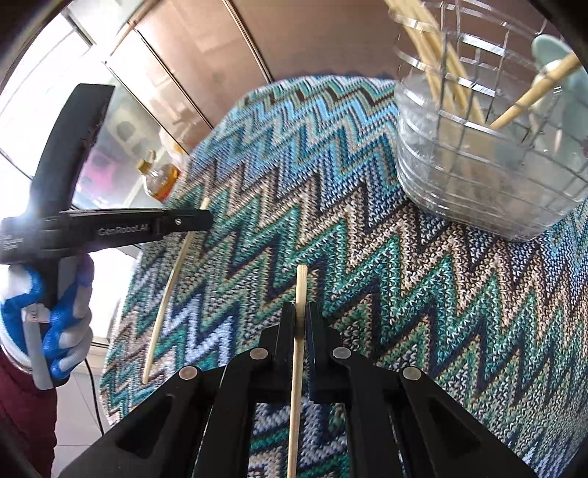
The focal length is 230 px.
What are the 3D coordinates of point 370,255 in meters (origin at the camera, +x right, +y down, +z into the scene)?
(0.054, 0.004, 0.163)

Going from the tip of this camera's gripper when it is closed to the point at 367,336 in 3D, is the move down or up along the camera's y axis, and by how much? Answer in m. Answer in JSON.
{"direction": "down", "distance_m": 0.023}

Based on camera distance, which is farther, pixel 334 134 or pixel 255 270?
pixel 334 134

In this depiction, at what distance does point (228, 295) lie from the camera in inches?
7.45

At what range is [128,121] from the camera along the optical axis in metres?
0.655

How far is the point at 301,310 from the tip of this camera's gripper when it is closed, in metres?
0.007

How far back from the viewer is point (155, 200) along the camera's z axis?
86.8 cm

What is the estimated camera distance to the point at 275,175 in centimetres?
22.1

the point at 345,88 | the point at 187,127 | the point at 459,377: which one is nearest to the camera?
the point at 459,377

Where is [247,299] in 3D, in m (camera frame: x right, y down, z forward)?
(-0.043, 0.041, 0.182)

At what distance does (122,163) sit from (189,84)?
64.3cm

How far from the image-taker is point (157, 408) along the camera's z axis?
0.147ft

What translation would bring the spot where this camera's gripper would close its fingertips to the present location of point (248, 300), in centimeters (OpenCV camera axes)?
(-4.3, 0.5, 5.2)

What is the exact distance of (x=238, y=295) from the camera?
186mm

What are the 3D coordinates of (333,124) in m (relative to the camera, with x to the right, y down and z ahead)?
(0.039, -0.142, 0.226)

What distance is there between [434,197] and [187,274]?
23.1cm

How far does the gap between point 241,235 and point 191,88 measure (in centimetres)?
45.8

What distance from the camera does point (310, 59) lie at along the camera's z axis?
0.249 m

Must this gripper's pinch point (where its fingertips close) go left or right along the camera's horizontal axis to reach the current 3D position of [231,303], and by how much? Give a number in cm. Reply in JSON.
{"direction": "left", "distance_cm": 5.9}

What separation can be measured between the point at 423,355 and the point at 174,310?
8.93 inches

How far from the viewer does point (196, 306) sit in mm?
195

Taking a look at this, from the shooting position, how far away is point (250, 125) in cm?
27.0

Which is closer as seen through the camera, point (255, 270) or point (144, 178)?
point (255, 270)

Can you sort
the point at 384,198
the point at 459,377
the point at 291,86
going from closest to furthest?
the point at 459,377 → the point at 384,198 → the point at 291,86

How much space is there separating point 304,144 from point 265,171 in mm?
51

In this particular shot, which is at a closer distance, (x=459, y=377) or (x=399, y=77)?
(x=459, y=377)

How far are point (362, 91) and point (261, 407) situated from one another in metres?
0.363
